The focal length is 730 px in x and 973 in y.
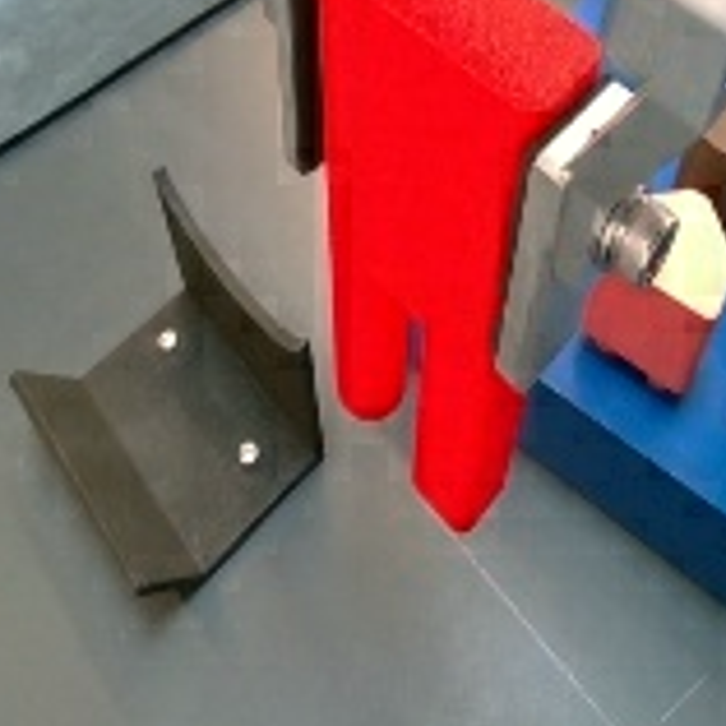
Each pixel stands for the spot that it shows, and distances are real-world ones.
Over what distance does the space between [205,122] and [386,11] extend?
40.8 cm

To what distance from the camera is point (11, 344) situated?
42.4 centimetres

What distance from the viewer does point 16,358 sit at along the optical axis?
0.42 m

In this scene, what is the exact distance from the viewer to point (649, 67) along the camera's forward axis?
0.314 feet

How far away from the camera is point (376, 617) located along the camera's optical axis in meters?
0.34

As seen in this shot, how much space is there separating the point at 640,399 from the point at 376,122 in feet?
0.77

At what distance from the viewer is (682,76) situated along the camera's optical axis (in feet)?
0.30

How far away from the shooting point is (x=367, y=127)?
13.7 cm

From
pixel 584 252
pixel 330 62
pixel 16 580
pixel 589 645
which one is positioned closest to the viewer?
pixel 584 252

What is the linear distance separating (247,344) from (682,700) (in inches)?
9.53

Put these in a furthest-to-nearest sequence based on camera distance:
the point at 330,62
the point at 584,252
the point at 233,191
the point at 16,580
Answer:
1. the point at 233,191
2. the point at 16,580
3. the point at 330,62
4. the point at 584,252

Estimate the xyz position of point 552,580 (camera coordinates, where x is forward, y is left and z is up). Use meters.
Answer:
(0.345, -0.091, -0.078)

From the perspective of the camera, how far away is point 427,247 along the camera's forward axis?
0.14 m

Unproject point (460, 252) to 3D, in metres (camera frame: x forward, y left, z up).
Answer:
(0.131, -0.018, 0.015)

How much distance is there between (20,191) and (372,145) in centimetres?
41.6

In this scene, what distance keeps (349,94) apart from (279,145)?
0.36 m

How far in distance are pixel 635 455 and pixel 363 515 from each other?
0.434 feet

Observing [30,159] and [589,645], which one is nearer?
[589,645]

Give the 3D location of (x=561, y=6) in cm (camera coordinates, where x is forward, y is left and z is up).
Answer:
(54.6, -15.1, 20.2)

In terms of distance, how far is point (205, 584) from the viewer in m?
0.35

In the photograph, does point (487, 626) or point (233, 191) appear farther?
point (233, 191)

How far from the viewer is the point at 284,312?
426 millimetres

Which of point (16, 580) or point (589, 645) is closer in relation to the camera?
point (589, 645)
